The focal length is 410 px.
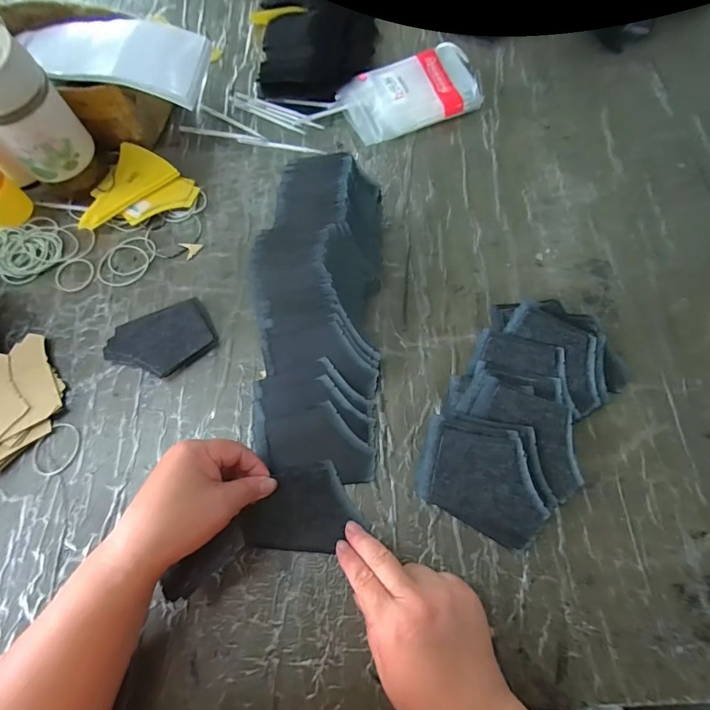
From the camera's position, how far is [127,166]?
0.490 m

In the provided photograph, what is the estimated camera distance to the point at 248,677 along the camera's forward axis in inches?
12.25

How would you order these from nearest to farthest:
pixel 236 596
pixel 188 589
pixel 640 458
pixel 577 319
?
pixel 188 589
pixel 236 596
pixel 640 458
pixel 577 319

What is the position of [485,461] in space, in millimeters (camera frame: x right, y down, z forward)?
(112, 91, 348)

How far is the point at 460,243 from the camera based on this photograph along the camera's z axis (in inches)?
18.08

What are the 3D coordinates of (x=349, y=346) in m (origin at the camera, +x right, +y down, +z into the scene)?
(-0.005, -0.009, 0.393)

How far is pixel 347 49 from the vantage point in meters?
0.528

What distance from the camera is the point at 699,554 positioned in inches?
13.24

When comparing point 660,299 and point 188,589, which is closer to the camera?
point 188,589

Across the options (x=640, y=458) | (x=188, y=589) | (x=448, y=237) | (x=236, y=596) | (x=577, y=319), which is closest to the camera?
(x=188, y=589)

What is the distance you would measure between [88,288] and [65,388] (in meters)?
0.115

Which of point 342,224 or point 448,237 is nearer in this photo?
point 342,224

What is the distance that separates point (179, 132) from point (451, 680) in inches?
24.74

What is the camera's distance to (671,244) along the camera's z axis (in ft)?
1.458

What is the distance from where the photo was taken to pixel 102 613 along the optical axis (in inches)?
9.97

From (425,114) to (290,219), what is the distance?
0.799 feet

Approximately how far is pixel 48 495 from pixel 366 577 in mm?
296

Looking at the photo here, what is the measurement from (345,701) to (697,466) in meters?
0.358

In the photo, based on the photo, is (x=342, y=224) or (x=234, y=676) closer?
(x=234, y=676)

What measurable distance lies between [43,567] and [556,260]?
0.573 m

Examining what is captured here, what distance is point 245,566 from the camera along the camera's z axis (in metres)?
0.342

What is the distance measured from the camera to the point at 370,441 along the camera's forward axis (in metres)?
0.377

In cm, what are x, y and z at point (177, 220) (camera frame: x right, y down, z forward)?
(-20.9, -15.8, 47.7)
